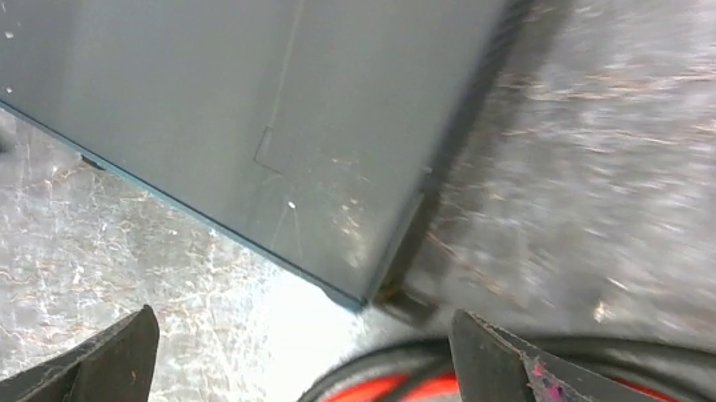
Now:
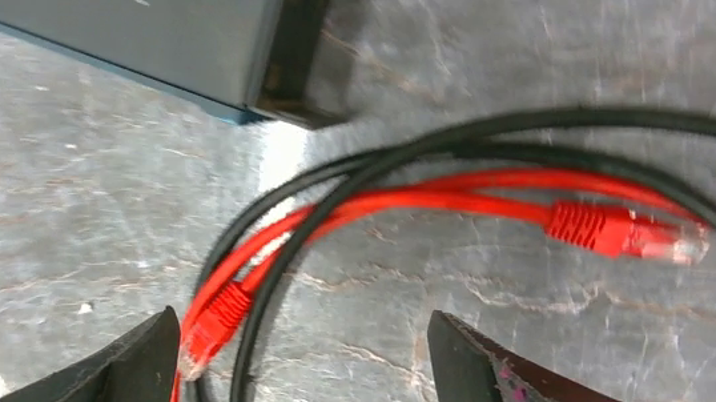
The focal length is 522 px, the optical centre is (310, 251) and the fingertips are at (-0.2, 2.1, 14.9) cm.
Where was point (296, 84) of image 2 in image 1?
[400, 275]
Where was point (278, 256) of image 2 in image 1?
out of view
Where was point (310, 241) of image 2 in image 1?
out of view
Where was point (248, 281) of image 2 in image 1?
out of view
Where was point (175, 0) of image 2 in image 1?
[316, 206]
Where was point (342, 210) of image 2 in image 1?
[428, 385]
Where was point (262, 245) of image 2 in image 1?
out of view
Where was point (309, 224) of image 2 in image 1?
[398, 395]
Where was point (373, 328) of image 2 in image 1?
out of view
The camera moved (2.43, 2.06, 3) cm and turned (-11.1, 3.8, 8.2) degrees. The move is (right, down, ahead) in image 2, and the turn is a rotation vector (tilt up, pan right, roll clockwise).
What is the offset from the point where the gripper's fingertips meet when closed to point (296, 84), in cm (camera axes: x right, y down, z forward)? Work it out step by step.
In image 1: (400, 275)
Lens distortion: small
Corrected for the turn = (400, 275) rotated by (11.1, -3.8, -8.2) degrees = (361, 163)
Disparity in y = 163 - 84 = 79 px
Pixels from centre = 163 - 251 = -88 px
Depth = (focal length × move down - pixels from centre × move ahead) / disparity = (522 × 2.06 - (-88) × 3) / 79 = (1075.32 - (-264)) / 79 = 1339.32 / 79 = 17.0 cm
Right of the camera = (x - centre x) × depth / focal length = (296 - 310) × 17.0 / 522 = -0.5 cm
Down from the camera = (y - centre y) × depth / focal length = (84 - 251) × 17.0 / 522 = -5.4 cm
From the fingertips = (right, down, depth) - fingertips = (-0.5, -5.4, 17.0) - (-0.2, 2.1, 14.9) = (-0.3, -7.5, 2.1) cm
If I closed now, would that point be between the fingertips? no
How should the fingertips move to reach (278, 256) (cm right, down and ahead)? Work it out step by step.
In image 1: out of view, so can't triangulate
Depth ≈ 18.6 cm
Right of the camera = (x - centre x) × depth / focal length = (278 - 310) × 18.6 / 522 = -1.1 cm
Down from the camera = (y - centre y) × depth / focal length = (256 - 251) × 18.6 / 522 = 0.2 cm
From the fingertips = (right, down, depth) - fingertips = (-1.1, 0.2, 18.6) - (-0.2, 2.1, 14.9) = (-0.9, -1.9, 3.7) cm
If I closed now, would that point be between the fingertips? no
